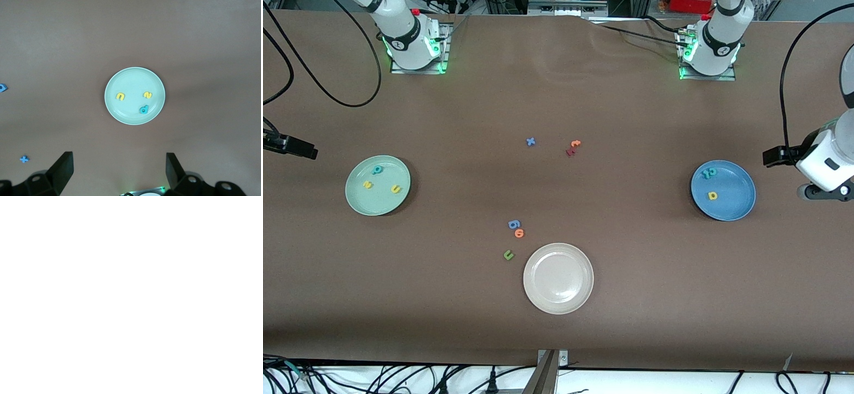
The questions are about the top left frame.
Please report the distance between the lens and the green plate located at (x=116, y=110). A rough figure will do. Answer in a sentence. The green plate located at (x=116, y=110) sits about 544mm away.
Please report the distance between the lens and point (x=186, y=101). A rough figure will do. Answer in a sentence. Point (x=186, y=101) sits about 553mm away.
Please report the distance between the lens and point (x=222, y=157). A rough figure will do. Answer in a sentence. Point (x=222, y=157) sits about 632mm away.
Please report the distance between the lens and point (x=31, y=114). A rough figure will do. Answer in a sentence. Point (x=31, y=114) sits about 546mm away.
